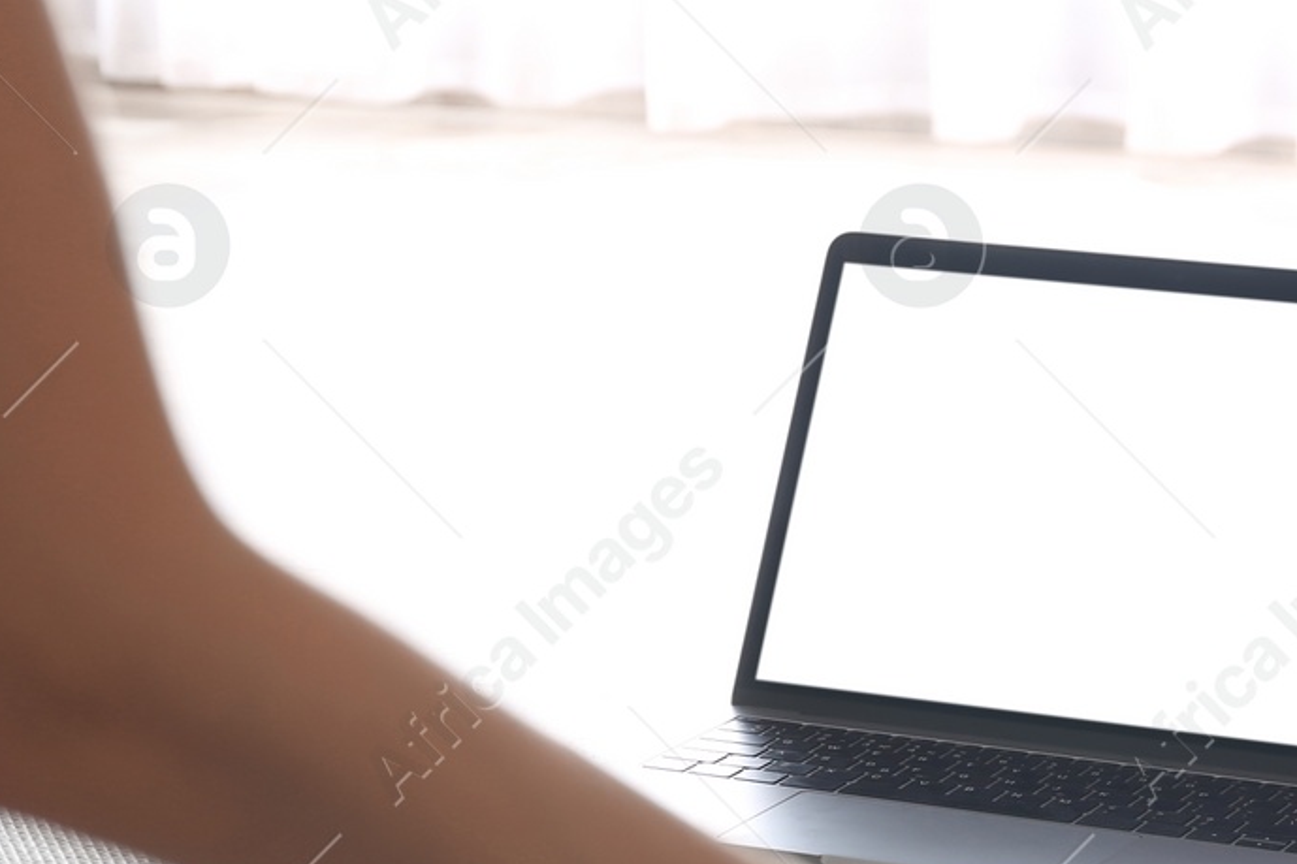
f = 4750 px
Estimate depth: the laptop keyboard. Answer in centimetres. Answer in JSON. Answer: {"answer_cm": 189}
